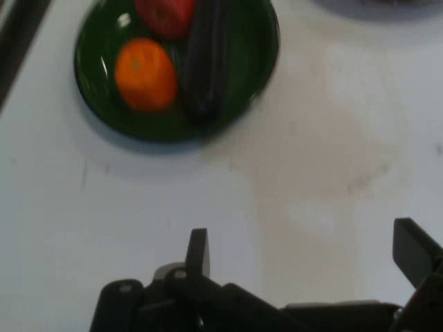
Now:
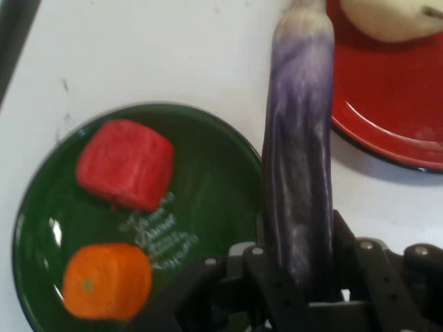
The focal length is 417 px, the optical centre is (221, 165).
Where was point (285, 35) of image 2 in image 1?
out of view
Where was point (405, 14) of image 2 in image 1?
out of view
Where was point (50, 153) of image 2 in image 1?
out of view
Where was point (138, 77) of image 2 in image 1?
out of view
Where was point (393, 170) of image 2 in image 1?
[361, 15]
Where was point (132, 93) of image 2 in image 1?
out of view
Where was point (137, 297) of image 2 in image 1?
[168, 90]
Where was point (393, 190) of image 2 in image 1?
[360, 28]
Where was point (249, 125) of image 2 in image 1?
out of view
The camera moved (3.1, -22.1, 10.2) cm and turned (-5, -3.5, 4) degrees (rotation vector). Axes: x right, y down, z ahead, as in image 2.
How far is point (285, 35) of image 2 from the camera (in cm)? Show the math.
In image 1: out of view, so can't triangulate
Depth by eye ≈ 17.3 cm
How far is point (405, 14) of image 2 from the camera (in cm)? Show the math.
In image 1: out of view, so can't triangulate
Depth by eye ≈ 32.0 cm
